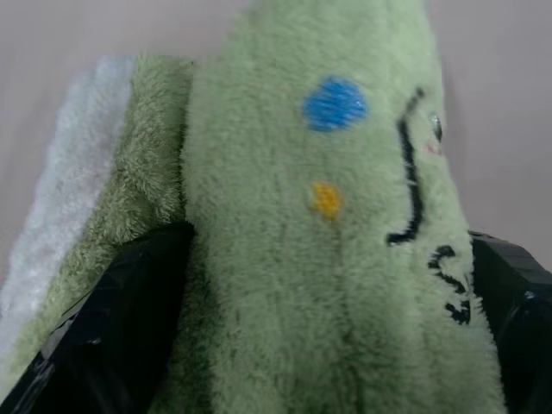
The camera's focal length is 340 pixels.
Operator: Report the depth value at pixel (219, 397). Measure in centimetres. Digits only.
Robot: 6.9
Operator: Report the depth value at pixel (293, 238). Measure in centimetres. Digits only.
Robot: 7.0
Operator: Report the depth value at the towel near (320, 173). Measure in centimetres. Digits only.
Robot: 7.1
